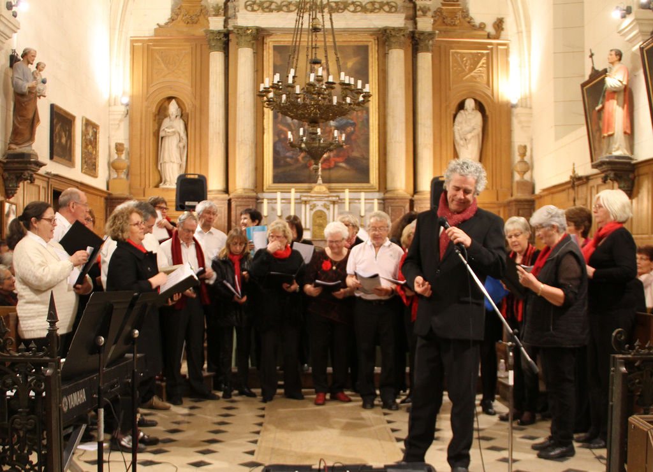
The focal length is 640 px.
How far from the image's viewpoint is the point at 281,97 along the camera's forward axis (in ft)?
27.4

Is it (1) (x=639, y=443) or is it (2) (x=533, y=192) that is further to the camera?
(2) (x=533, y=192)

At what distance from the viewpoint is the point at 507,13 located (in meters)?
12.3

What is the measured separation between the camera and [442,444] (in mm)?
4102

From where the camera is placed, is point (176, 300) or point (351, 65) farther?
point (351, 65)

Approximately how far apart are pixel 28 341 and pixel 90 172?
7.64 metres

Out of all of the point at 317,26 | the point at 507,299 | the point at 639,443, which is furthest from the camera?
the point at 317,26

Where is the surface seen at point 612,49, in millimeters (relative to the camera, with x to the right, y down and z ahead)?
(3642, -2379, 8156)

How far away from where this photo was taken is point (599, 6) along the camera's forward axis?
8812mm

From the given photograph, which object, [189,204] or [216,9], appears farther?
[216,9]

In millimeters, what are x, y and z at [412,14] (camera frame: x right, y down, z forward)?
(1617, -4152, 11984)

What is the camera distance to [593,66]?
28.1 feet

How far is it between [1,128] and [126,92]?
14.7 feet

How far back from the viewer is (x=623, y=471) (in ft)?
9.01

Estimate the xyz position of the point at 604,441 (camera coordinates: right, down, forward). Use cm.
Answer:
(175, 130, 404)

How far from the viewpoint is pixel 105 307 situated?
2727mm

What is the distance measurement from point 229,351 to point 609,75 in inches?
225

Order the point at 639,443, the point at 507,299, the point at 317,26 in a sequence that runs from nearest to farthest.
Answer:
the point at 639,443 → the point at 507,299 → the point at 317,26

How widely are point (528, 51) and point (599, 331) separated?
9.16m

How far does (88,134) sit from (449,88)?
21.6ft

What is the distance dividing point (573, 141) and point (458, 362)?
792 cm

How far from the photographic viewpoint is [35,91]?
799 centimetres

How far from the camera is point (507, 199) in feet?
39.0
